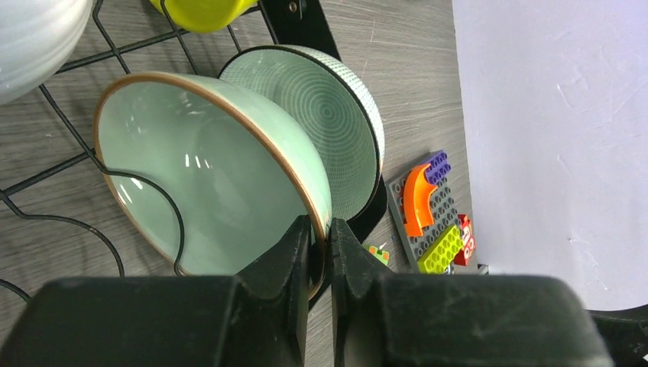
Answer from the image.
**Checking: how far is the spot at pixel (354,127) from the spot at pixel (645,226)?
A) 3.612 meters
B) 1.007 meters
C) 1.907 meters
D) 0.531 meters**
D

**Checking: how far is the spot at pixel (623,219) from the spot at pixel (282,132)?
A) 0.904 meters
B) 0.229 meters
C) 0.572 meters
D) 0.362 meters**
C

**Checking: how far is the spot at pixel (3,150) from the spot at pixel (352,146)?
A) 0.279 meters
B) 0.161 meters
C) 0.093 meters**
B

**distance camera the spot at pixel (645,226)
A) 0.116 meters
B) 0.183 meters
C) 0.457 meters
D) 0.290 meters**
C

